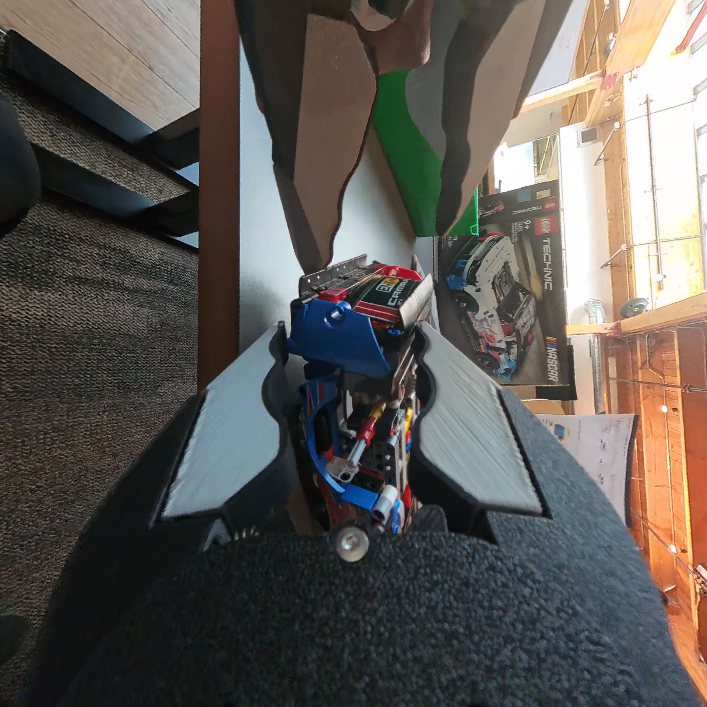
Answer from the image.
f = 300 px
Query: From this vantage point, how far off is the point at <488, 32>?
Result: Approximately 3.8 in.
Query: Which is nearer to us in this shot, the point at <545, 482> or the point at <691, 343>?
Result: The point at <545, 482>.
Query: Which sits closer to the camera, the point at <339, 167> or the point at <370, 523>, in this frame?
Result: The point at <339, 167>.
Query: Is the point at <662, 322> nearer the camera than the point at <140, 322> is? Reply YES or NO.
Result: NO.
